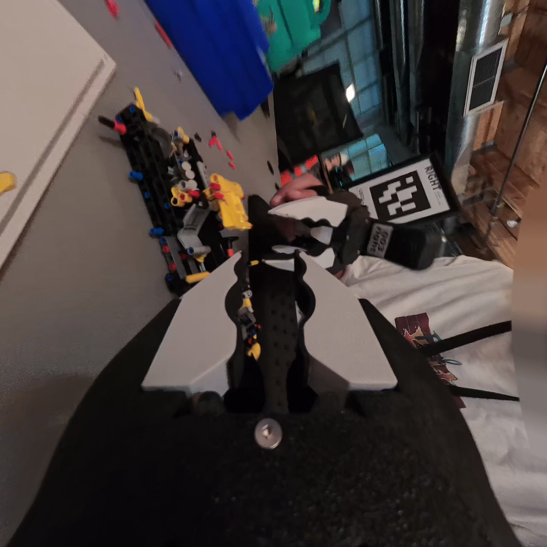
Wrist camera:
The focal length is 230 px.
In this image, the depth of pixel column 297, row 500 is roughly 41 mm.
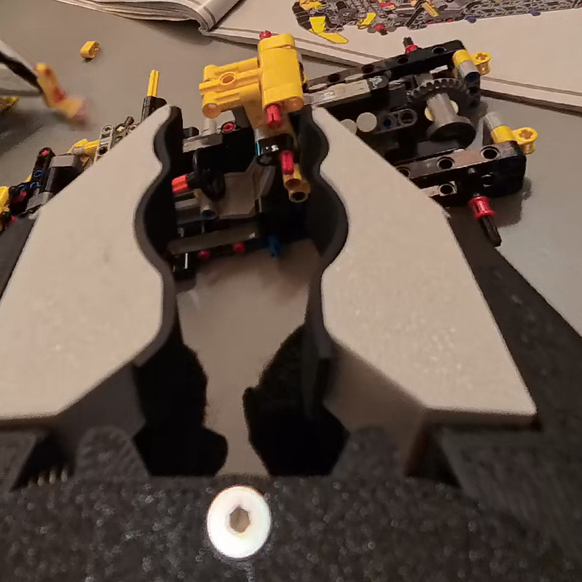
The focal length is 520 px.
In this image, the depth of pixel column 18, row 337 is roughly 73 mm.
